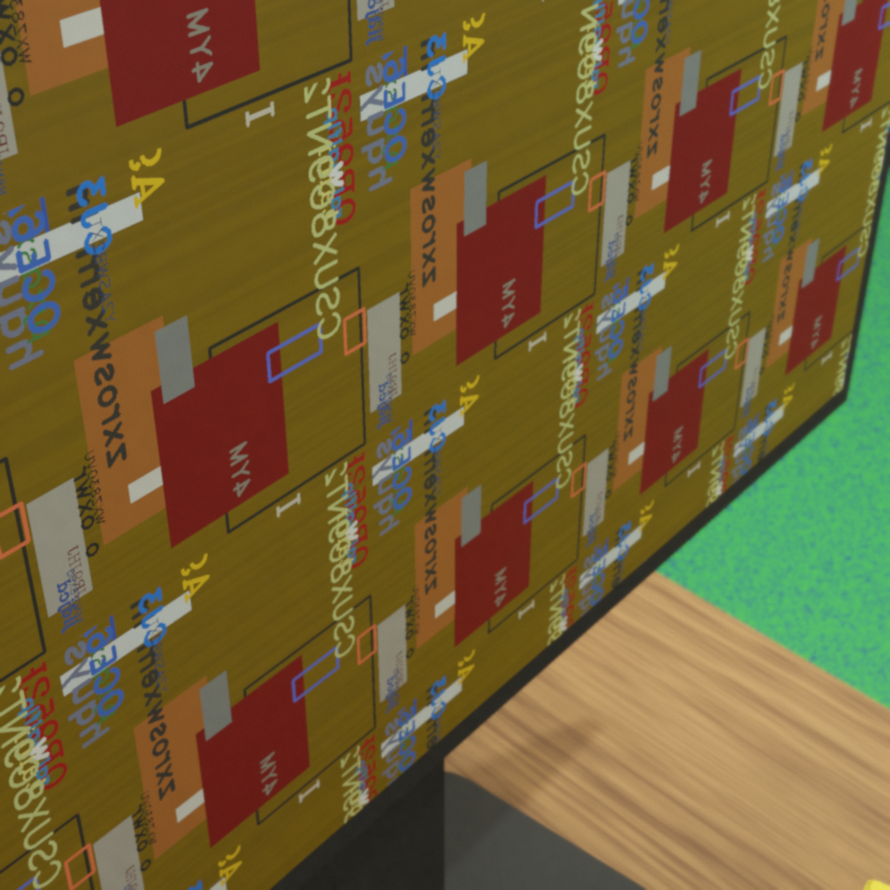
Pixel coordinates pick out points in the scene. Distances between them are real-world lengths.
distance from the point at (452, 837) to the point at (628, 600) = 18.7 centimetres
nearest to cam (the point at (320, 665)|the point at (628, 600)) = the point at (320, 665)
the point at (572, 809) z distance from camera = 66.5 centimetres
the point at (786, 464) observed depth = 199.8 centimetres
